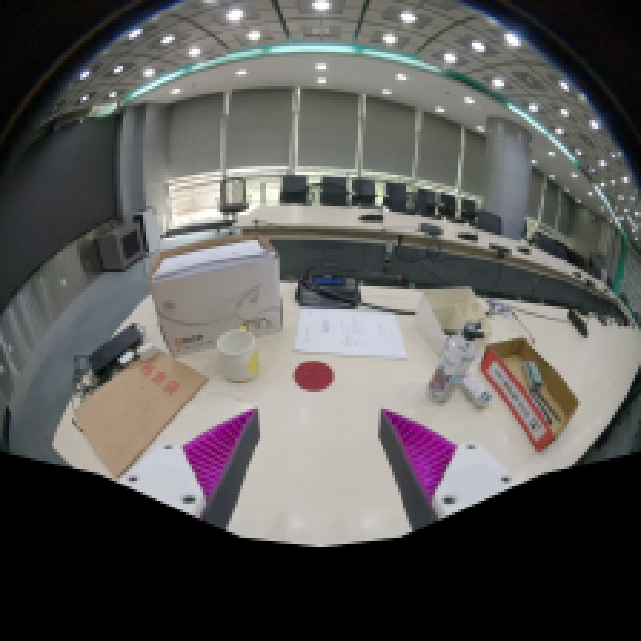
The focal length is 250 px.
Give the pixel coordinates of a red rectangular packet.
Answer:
(527, 390)

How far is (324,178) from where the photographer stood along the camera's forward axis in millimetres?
4166

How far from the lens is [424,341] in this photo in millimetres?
679

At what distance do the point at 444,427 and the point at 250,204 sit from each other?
4964 mm

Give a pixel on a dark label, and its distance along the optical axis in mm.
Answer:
[439,384], 471 mm

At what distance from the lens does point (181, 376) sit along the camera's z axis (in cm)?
51.3

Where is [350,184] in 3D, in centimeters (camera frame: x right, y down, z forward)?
(57.6, -272.5, 452.8)

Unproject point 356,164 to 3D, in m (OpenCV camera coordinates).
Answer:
(0.699, -3.164, 4.383)

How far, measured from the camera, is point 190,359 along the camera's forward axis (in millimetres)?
565

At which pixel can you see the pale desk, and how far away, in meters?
(330, 430), 0.440 meters

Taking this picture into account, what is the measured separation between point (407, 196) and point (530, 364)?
16.866 ft

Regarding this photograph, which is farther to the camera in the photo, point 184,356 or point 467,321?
point 467,321

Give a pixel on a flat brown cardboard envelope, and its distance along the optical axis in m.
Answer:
[135,410], 0.407 m

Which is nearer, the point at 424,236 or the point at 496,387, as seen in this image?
the point at 496,387

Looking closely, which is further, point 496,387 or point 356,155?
point 356,155

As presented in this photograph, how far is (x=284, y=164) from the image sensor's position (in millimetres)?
4171

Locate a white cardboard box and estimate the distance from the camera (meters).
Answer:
[218, 290], 0.526 meters

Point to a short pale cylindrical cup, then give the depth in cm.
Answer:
(238, 356), 48.4 cm

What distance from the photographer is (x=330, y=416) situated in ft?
1.534

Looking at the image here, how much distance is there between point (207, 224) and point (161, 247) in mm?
1162

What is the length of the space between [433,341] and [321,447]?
0.424m

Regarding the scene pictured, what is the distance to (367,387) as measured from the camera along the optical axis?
0.535 meters

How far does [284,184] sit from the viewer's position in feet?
13.416
